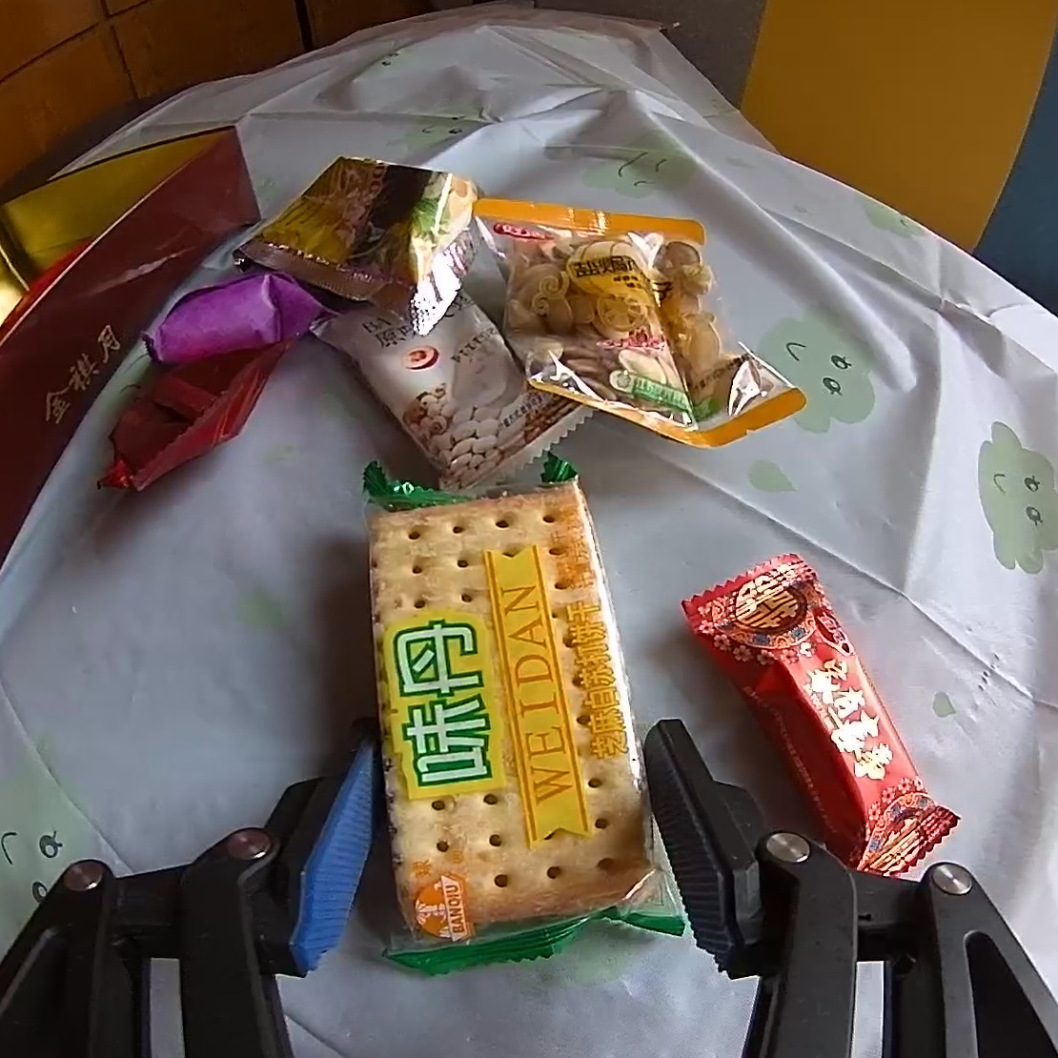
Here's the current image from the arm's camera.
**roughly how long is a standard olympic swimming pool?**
an olympic swimming pool is 50 metres long.

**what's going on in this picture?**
a gripper is reaching over a table with a pale cloth, with its jaws around one of several wrapped snacks.

**Give me the depth of the Weidan cracker pack located at (x=511, y=713).**
Looks like 0.106 m.

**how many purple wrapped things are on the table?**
just one

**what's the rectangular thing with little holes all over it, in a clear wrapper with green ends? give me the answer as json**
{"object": "packaged biscuit"}

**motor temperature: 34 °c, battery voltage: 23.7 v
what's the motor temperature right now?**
the motor temperature is 34 °c.

